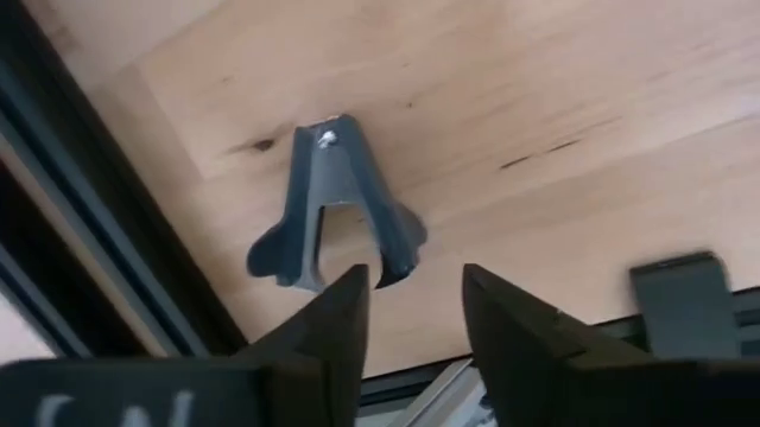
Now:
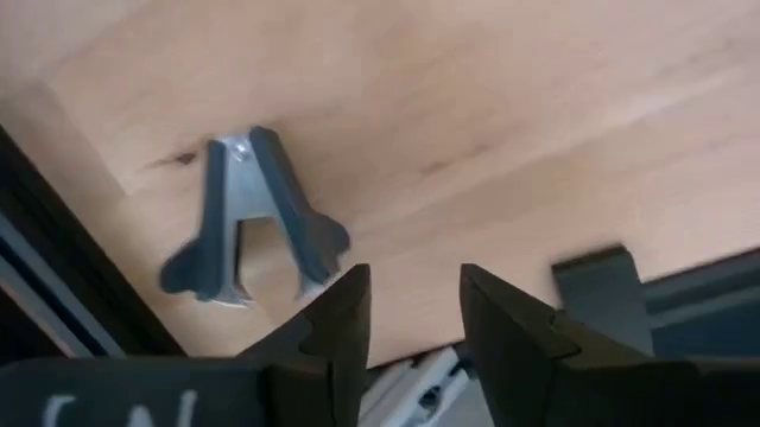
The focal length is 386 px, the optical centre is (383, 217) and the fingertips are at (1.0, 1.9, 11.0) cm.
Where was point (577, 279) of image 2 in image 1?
[655, 284]
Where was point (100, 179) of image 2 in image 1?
[180, 164]
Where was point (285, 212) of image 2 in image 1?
[370, 200]
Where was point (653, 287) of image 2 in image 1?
[743, 297]
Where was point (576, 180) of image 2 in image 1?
[666, 181]
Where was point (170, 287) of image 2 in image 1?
[257, 271]
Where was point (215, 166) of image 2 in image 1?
[301, 153]
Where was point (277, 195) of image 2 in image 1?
[361, 183]
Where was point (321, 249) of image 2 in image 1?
[402, 239]
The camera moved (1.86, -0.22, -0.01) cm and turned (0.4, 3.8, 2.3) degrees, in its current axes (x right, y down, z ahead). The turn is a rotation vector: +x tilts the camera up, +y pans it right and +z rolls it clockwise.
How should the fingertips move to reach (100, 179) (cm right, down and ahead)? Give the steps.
Match in image 1: (180, 164)
Lens distortion: small
With the camera's turn undone = (180, 164) rotated by (-0.4, -3.8, -2.3) degrees = (144, 174)
Disparity in x = 144 - 100 = 44 px
Pixels from centre = 144 - 383 = -239 px
Depth = (focal length × move right - pixels from centre × move ahead) / disparity = (386 × 1.86 - (-239) × (-0.01)) / 44 = (717.96 - 2.39) / 44 = 715.57 / 44 = 16.3 cm
Right of the camera = (x - centre x) × depth / focal length = (100 - 383) × 16.3 / 386 = -12.0 cm
Down from the camera = (y - centre y) × depth / focal length = (179 - 217) × 16.3 / 386 = -1.6 cm
From the fingertips = (right, down, depth) - fingertips = (-12.0, -1.6, 16.3) - (1.0, 1.9, 11.0) = (-13.0, -3.5, 5.3) cm
Would the fingertips close on that exact spot? no
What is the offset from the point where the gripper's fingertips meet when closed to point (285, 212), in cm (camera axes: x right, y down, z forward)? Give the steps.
Match in image 1: (370, 200)
Lens distortion: small
With the camera's turn undone = (370, 200) rotated by (-0.4, -3.8, -2.3) degrees = (344, 204)
Disparity in x = 344 - 285 = 59 px
Pixels from centre = 344 - 383 = -39 px
Depth = (focal length × move right - pixels from centre × move ahead) / disparity = (386 × 1.86 - (-39) × (-0.01)) / 59 = (717.96 - 0.39) / 59 = 717.57 / 59 = 12.2 cm
Right of the camera = (x - centre x) × depth / focal length = (285 - 383) × 12.2 / 386 = -3.1 cm
Down from the camera = (y - centre y) × depth / focal length = (212 - 217) × 12.2 / 386 = -0.2 cm
From the fingertips = (right, down, depth) - fingertips = (-3.1, -0.2, 12.2) - (1.0, 1.9, 11.0) = (-4.1, -2.1, 1.2) cm
Would the fingertips close on that exact spot? no
